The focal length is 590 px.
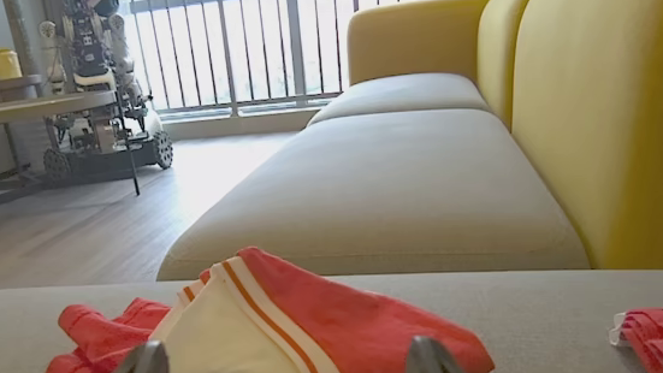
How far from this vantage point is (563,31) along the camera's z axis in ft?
3.494

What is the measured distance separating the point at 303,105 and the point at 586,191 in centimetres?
345.3

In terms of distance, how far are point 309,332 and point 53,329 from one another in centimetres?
29.9

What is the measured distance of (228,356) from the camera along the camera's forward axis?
0.275 m

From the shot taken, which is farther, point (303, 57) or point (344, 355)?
point (303, 57)

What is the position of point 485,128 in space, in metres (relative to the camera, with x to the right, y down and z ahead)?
(0.343, -0.124, 1.421)

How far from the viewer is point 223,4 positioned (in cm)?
420.6

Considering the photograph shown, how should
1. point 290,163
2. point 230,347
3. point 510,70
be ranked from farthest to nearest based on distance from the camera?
point 510,70, point 290,163, point 230,347

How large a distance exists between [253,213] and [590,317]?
0.544m

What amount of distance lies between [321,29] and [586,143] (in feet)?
11.381

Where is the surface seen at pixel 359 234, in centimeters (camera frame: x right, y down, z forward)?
(3.5, 6.2, 77.1)

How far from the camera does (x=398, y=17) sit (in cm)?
301.7

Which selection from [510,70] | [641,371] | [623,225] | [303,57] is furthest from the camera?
[303,57]

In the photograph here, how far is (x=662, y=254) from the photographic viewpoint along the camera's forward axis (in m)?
0.670

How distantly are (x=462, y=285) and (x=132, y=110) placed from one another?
9.717 feet

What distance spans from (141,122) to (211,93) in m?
1.133

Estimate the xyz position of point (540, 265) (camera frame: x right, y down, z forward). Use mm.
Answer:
(246, 94, 719)

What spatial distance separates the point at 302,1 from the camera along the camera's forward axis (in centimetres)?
414.7

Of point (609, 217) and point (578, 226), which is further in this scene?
point (578, 226)

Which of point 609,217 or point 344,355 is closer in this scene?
point 344,355

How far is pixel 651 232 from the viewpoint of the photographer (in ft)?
2.217

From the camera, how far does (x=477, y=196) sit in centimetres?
85.2

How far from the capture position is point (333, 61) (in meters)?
4.175
